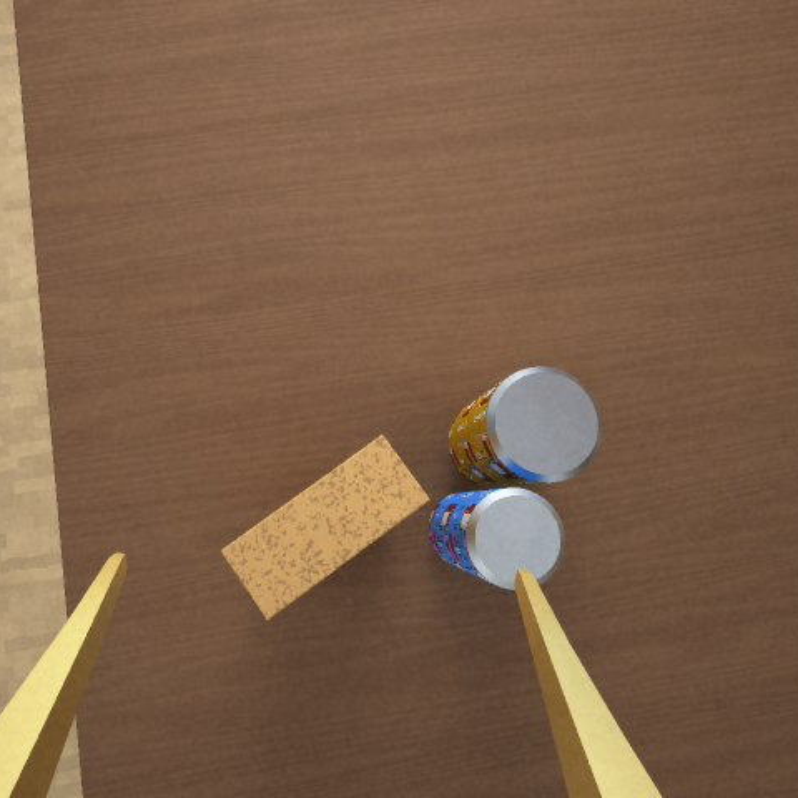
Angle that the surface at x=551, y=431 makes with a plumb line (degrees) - 90 degrees
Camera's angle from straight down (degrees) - 11 degrees
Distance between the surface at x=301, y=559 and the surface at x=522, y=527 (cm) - 12.2 centimeters
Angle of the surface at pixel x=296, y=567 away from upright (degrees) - 90 degrees
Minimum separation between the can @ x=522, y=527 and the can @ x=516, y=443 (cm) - 0.7 centimeters
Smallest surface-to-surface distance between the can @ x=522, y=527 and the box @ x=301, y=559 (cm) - 2.9 centimeters
